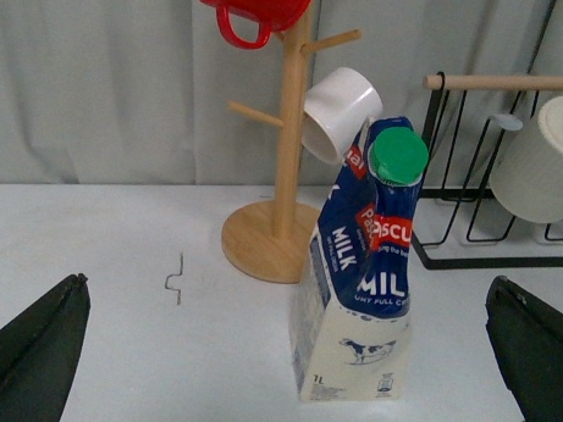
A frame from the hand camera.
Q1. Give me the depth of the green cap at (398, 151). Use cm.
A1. I'd say 25.9 centimeters.

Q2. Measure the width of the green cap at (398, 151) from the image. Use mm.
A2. It measures about 31 millimeters.

